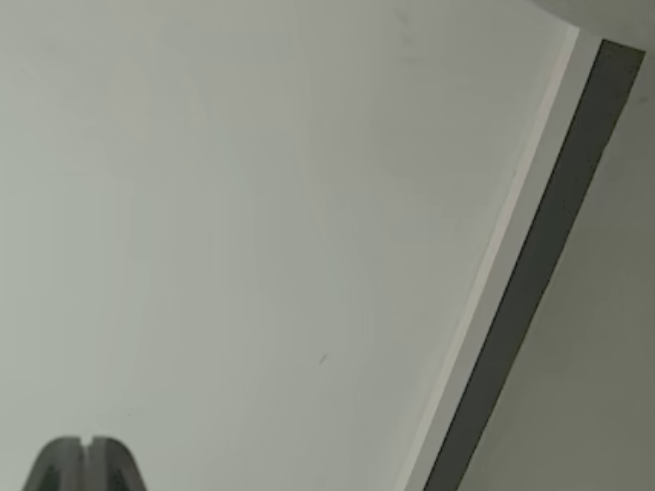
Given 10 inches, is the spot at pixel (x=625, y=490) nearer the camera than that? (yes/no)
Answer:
no
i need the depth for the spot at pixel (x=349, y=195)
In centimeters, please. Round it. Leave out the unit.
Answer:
71
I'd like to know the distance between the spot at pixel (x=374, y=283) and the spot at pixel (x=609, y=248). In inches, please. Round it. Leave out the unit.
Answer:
8
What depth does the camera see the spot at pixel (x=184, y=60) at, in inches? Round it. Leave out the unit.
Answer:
24
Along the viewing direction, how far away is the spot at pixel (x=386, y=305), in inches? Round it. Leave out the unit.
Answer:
30
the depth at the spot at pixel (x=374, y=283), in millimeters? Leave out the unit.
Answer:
754
